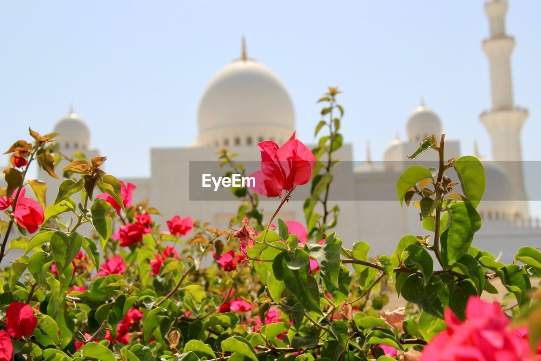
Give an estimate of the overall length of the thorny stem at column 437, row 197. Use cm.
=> It's about 10.4 cm long.
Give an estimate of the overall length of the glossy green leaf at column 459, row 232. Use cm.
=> It's about 5.4 cm long.
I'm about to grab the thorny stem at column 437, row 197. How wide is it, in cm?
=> Around 0.4 cm, I'd say.
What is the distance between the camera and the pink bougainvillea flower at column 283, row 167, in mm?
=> It's 673 mm away.
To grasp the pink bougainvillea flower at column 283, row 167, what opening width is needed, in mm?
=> Probably around 43 mm.
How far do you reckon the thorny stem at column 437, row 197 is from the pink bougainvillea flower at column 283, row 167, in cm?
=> I get 12.1 cm.
